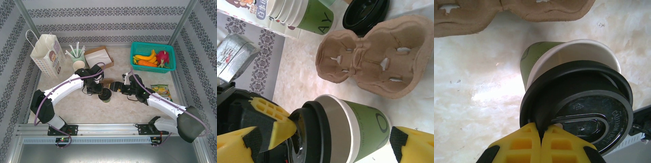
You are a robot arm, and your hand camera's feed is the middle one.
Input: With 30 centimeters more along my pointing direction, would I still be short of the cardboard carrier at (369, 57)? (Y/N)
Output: N
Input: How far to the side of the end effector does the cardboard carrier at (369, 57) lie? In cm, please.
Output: Close to 7.4 centimeters to the right.
